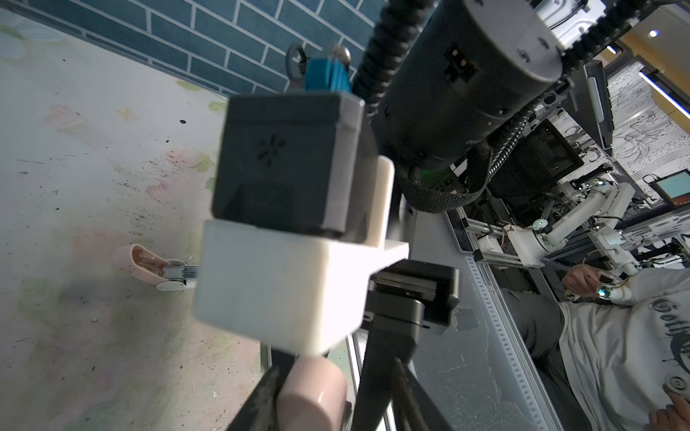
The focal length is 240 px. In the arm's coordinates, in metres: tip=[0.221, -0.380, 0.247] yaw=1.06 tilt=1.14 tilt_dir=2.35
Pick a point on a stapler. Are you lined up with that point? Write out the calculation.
Stapler: pixel (313, 395)
Going straight down, the gripper lands at: (333, 374)
Gap right in the image ≈ -0.014 m
Gap up in the image ≈ -0.006 m
Image right, in the arm's axes = (cos(yaw), sin(yaw)) = (cos(1.06), sin(1.06)) = (0.489, 0.872)
Image up, in the arm's axes = (-sin(yaw), cos(yaw)) = (-0.872, 0.489)
Move = gap right × image right + gap up × image up = -0.014 × (0.489, 0.872) + (-0.006) × (-0.872, 0.489) = (-0.002, -0.015) m
Goal = tip + move = (0.221, -0.380) + (-0.002, -0.015) = (0.219, -0.395) m
Length of the move = √((-0.002)² + (-0.015)²) = 0.015 m
Lined up (within 0.02 m)? 0.015 < 0.02, so yes
